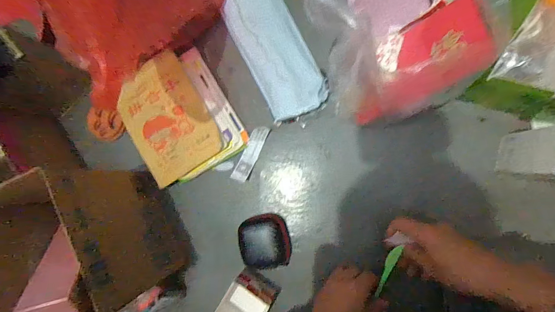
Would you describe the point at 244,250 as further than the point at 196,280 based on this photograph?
No

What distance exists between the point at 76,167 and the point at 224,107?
25.1 cm

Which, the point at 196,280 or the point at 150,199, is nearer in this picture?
the point at 150,199

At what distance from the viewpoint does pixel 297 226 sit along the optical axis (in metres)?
0.435

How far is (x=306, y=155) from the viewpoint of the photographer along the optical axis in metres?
0.439

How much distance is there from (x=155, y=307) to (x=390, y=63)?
1.515 feet

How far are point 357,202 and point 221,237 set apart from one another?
0.846 feet

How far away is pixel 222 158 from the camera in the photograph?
44.3 centimetres

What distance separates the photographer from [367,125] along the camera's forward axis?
413 millimetres

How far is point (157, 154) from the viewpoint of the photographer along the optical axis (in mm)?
445

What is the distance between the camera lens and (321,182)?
435 millimetres

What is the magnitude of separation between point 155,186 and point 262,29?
29.7 centimetres

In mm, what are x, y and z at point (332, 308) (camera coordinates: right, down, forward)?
(69, 193, 356)

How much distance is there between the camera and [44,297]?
0.940ft

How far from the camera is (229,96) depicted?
45.7cm

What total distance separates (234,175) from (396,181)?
0.792 ft

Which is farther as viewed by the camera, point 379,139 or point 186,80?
point 186,80

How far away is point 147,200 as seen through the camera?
1.367 feet

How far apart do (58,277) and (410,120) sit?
1.566 ft

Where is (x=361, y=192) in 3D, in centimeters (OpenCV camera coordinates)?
(12.6, 5.5, 41.9)

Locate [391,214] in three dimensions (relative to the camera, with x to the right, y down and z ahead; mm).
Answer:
(164, 84, 405)
